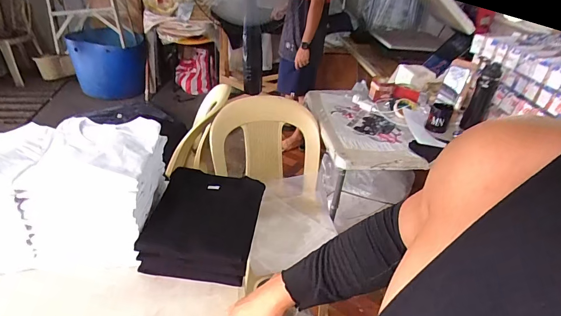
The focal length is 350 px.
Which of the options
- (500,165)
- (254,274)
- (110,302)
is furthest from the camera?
(254,274)

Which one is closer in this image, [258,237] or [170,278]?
[170,278]

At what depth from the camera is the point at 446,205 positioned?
252 mm

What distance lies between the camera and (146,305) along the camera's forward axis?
0.68 metres

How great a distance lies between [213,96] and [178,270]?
1.08 m

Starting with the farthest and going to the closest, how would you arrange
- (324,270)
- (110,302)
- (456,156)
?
(110,302) → (324,270) → (456,156)

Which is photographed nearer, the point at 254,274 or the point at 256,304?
the point at 256,304

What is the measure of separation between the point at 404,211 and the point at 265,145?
115.5 centimetres

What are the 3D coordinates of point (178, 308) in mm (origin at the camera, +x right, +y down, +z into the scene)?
(-197, 292, 679)

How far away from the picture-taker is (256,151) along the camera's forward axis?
5.121 ft

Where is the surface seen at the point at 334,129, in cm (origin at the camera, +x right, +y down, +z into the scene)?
(21.2, -10.9, 136.9)

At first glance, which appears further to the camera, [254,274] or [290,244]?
[290,244]

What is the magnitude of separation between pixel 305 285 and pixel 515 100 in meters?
1.40

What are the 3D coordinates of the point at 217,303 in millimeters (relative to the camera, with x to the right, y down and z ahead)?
(-123, 282, 679)

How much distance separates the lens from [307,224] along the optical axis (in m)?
1.37

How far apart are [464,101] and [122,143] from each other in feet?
4.42

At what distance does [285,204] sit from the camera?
1.49 m

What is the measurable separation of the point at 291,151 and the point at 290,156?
0.140 feet

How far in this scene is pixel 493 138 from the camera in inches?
9.30

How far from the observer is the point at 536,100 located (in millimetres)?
1314

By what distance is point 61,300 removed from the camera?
65.5 centimetres

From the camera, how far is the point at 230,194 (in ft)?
2.79

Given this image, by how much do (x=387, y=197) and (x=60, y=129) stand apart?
154.6 cm
